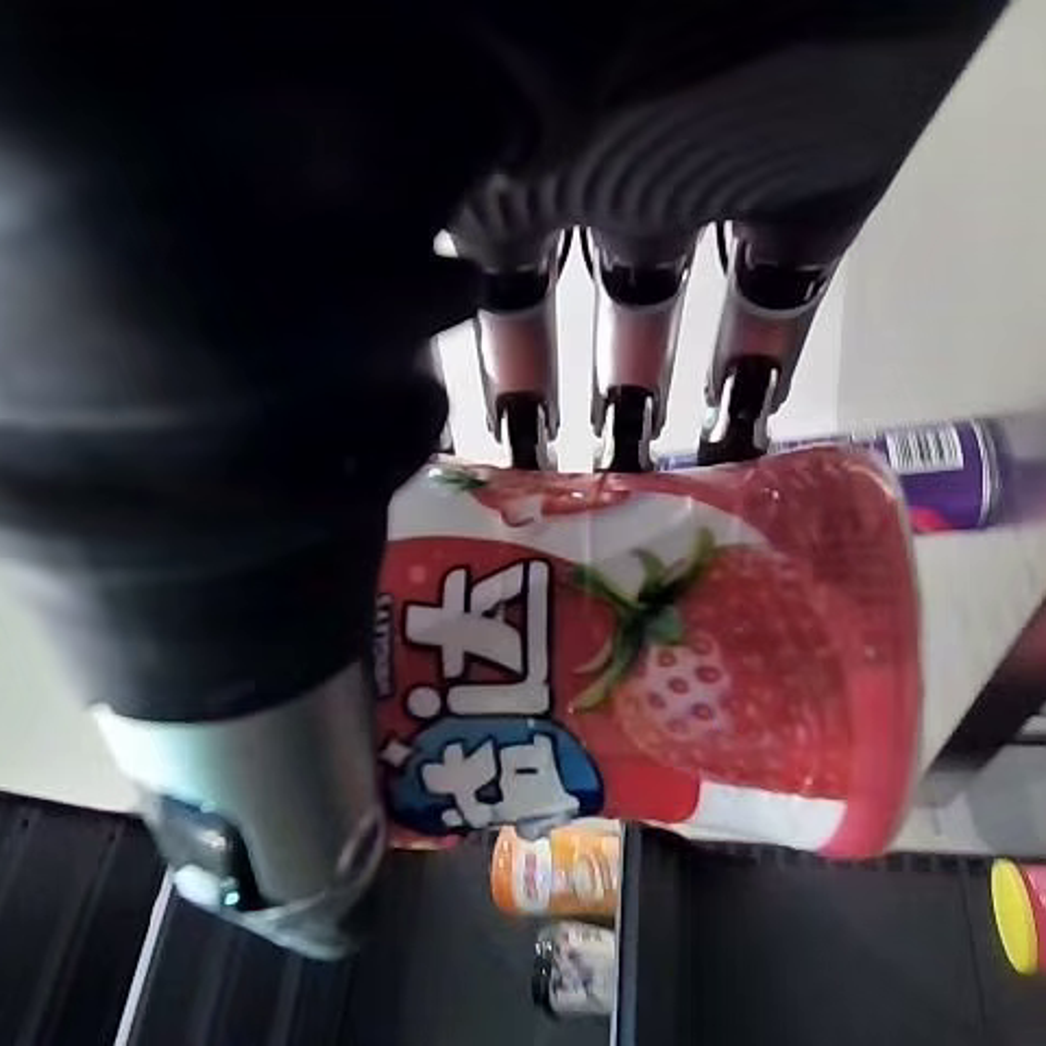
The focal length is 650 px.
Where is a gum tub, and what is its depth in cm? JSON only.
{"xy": [654, 657], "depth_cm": 9.7}
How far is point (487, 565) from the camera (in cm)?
10.1
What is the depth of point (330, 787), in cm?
7.7
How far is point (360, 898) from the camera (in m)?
0.086
